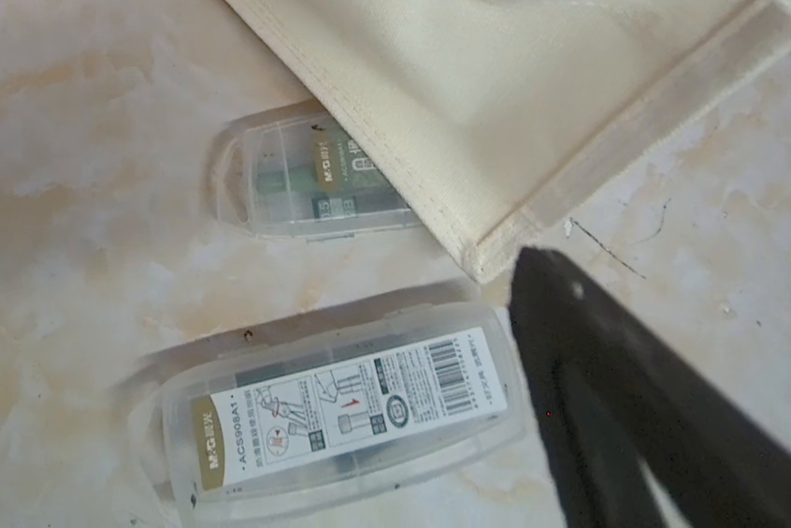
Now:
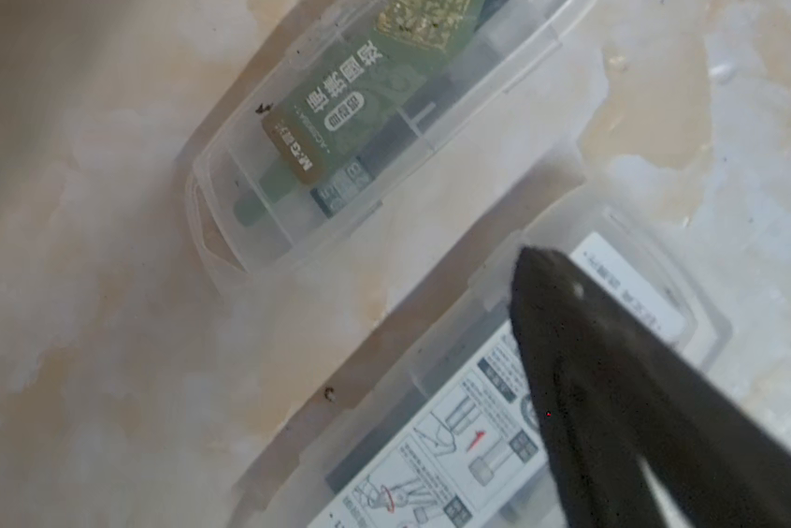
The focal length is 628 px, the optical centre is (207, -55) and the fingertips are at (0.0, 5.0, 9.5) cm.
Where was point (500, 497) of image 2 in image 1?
[347, 446]
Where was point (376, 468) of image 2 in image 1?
[277, 384]
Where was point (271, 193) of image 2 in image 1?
[294, 180]
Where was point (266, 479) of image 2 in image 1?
[175, 363]
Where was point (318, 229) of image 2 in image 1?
[303, 222]
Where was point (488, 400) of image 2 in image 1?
[370, 385]
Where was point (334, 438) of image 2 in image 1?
[250, 355]
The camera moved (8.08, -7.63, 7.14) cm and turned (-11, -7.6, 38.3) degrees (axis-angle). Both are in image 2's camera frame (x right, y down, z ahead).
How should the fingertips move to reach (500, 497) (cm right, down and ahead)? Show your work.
Match in image 1: (347, 446)
Lens distortion: small
Corrected for the turn = (347, 446) rotated by (11, 7.6, -38.3) degrees = (650, 102)
Shift in y = 102 − 497 = -395 px
Pixels from centre = 102 − (-55) = 157 px
Depth = (focal length × move down − pixels from centre × move ahead) ÷ shift = (628 × (-7.63) − 157 × 7.14) ÷ (-395) = (-4791.64 − 1120.98) ÷ (-395) = -5912.62 ÷ (-395) = 15.0 cm
Right of the camera ≈ 7.0 cm
Down from the camera ≈ 12.4 cm
From the fingertips = (right, down, depth) − fingertips = (7.0, 12.4, 15.0) − (0.0, 5.0, 9.5) = (7.0, 7.4, 5.5) cm
Would closing now pinch that exact spot? no
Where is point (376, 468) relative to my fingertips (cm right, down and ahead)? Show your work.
Match in image 1: (277, 384)
Lens distortion: small
Corrected for the turn = (277, 384) rotated by (11, 7.6, -38.3) degrees = (558, 96)
Shift in y = 96 − 468 = -372 px
Pixels from centre = 96 − (-55) = 151 px
Depth = (focal length × move down − pixels from centre × move ahead) ÷ shift = (628 × (-7.63) − 151 × 7.14) ÷ (-372) = (-4791.64 − 1078.14) ÷ (-372) = -5869.78 ÷ (-372) = 15.8 cm
Right of the camera ≈ 4.2 cm
Down from the camera ≈ 12.3 cm
From the fingertips = (right, down, depth) − fingertips = (4.2, 12.3, 15.8) − (0.0, 5.0, 9.5) = (4.2, 7.3, 6.3) cm
Would closing now pinch that exact spot? no
